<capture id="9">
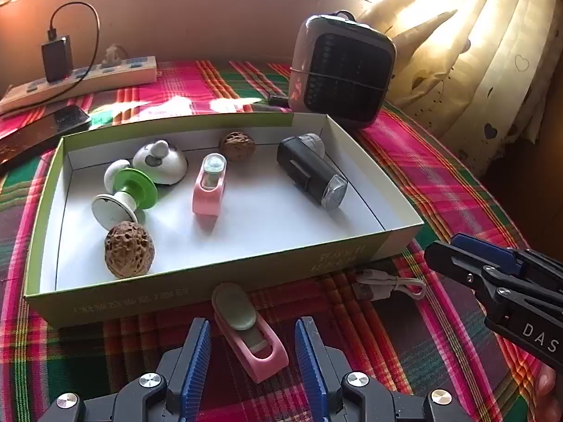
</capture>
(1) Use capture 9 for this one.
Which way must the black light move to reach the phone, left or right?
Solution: left
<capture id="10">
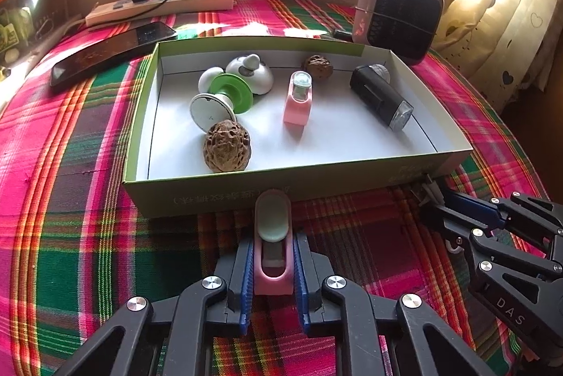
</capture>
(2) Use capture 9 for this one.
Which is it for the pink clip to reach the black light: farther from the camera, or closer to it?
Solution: farther
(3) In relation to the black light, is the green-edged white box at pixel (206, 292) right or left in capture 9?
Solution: left
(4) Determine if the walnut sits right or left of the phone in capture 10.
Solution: right
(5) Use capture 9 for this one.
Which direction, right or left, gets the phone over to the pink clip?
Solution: right
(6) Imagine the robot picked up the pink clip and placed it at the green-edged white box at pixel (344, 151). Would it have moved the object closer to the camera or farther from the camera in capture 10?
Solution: farther
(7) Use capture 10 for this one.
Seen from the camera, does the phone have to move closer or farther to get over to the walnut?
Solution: closer
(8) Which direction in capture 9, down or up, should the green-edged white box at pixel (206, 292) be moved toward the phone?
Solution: up
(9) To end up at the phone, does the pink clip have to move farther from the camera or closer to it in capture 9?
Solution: farther
